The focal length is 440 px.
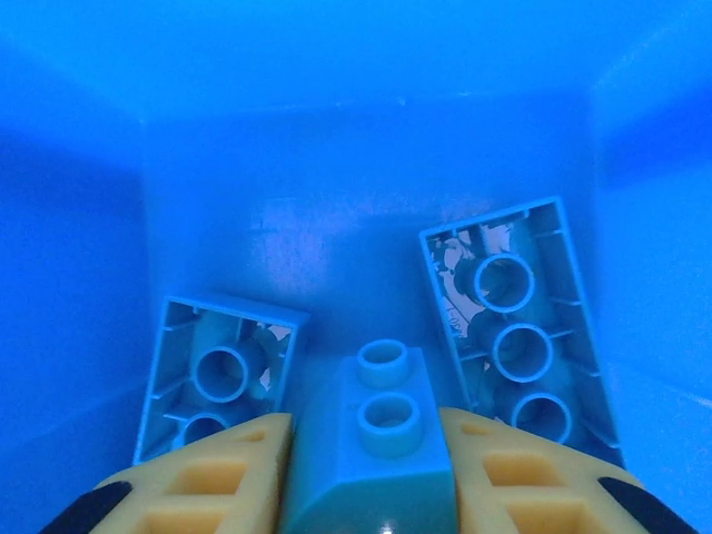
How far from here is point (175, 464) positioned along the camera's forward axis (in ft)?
0.23

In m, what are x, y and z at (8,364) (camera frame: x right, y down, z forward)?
(-0.077, 0.021, 0.095)

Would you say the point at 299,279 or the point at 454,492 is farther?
the point at 299,279

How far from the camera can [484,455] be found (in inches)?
2.75

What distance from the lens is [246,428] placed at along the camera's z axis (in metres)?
0.08

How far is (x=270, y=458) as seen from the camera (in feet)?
0.23

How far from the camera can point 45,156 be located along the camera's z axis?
104 mm

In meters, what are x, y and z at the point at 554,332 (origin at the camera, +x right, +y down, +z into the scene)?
(0.055, 0.018, 0.122)

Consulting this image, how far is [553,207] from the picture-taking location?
11.3cm

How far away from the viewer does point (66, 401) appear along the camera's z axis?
11.0 centimetres

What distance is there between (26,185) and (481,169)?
0.12 metres

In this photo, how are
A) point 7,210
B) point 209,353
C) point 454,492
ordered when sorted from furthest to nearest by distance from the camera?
point 209,353, point 7,210, point 454,492

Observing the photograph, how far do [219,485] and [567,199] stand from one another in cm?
11.6

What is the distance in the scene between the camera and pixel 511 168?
0.418 feet

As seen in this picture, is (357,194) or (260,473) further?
(357,194)

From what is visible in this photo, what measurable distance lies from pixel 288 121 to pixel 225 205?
32 millimetres

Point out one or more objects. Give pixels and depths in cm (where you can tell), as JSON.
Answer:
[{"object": "blue bin", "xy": [334, 167], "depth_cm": 13.1}, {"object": "light blue sloped brick", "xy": [385, 427]}]

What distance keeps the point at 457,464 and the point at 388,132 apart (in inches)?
3.70
